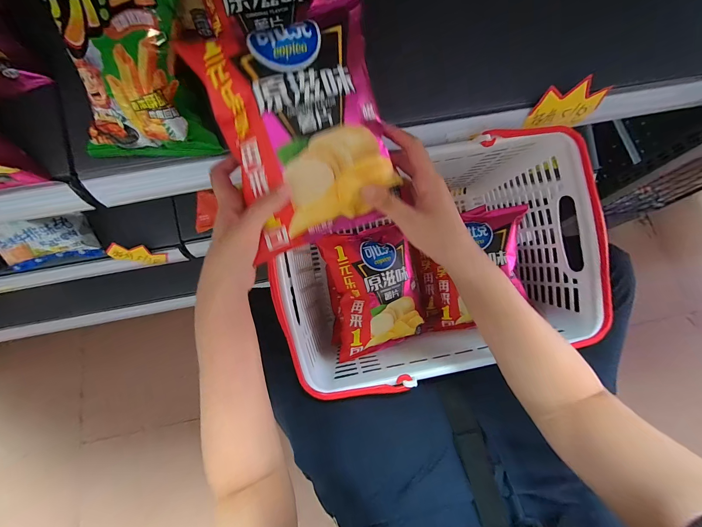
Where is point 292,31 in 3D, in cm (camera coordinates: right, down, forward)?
(-4.5, -17.9, 23.6)

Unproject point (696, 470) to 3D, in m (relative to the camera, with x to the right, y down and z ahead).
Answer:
(0.245, 0.147, 0.217)

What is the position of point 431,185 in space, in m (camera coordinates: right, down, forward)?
(0.072, -0.070, 0.273)

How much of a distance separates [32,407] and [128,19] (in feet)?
3.892

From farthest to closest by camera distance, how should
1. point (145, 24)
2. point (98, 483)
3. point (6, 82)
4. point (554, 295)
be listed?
point (98, 483) → point (554, 295) → point (6, 82) → point (145, 24)

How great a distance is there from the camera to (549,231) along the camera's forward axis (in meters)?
0.488

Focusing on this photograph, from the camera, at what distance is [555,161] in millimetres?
444

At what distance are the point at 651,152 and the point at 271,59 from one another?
2.539 feet

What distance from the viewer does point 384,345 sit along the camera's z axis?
1.627 feet

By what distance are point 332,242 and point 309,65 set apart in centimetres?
24.5

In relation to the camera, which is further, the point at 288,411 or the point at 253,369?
the point at 288,411

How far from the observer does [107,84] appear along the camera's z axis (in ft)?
0.955

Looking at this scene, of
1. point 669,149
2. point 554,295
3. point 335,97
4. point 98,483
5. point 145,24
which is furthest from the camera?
point 98,483

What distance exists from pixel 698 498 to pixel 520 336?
0.143 m

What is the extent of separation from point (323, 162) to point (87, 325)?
1.227m

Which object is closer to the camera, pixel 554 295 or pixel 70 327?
pixel 554 295

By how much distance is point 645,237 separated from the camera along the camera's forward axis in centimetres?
112.2

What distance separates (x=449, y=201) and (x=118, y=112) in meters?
0.339

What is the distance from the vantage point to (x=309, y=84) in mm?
240

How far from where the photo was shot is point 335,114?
24.6cm

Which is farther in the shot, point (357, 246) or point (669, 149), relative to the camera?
point (669, 149)

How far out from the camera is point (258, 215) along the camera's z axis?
25.6cm

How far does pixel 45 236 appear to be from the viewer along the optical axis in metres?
0.529
